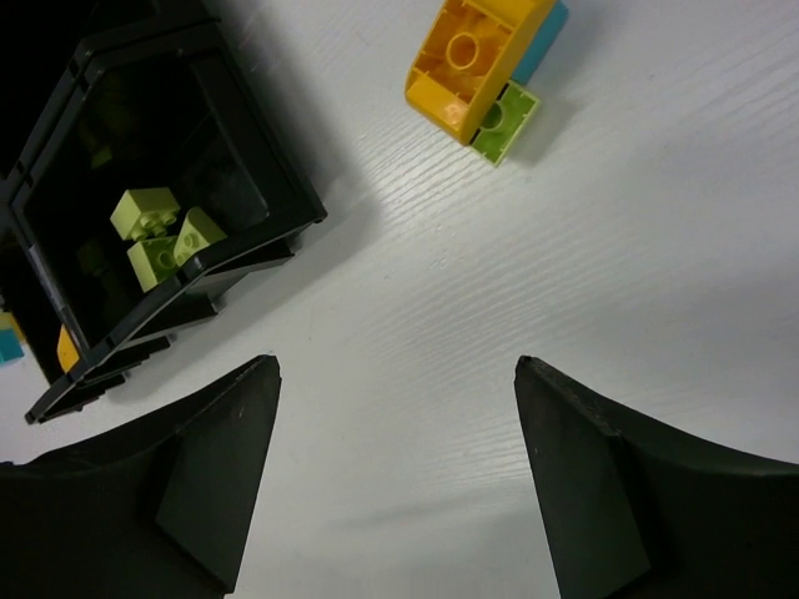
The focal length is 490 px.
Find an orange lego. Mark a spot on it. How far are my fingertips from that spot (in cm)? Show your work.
Where the fingertips would meet: pixel (395, 366), depth ≈ 14.9 cm
Orange lego: pixel (478, 40), depth ≈ 18.0 cm
Ahead = object depth − fingertip depth = 18.0 − 14.9 = 3.1 cm
Right of the fingertips ≈ 3.1 cm
Down from the fingertips ≈ -11.6 cm
Straight-line distance = √(ahead² + right² + down²) = √(3.1² + 3.1² + (-11.6)²) = 12.4 cm
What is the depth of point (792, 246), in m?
0.179
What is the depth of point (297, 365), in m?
0.325
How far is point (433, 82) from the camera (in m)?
0.190
